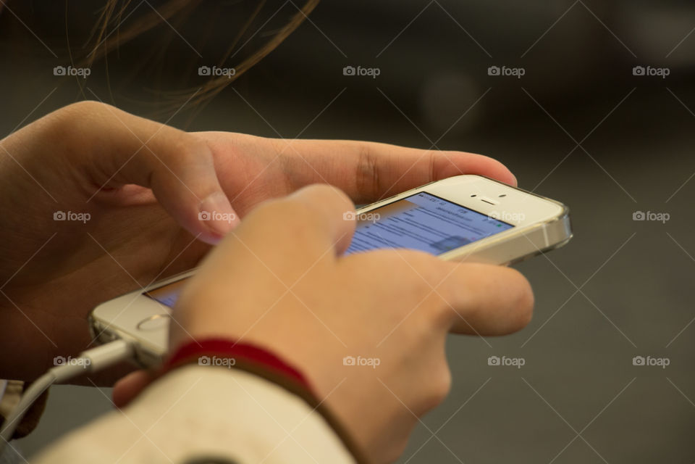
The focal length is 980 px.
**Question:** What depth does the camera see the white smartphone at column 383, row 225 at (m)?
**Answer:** 0.262 m

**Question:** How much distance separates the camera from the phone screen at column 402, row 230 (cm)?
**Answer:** 25.9 cm

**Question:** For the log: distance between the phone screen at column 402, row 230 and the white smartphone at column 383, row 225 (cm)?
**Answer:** 0.6 cm

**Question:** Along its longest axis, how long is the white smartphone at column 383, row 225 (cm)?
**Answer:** 12.3 cm

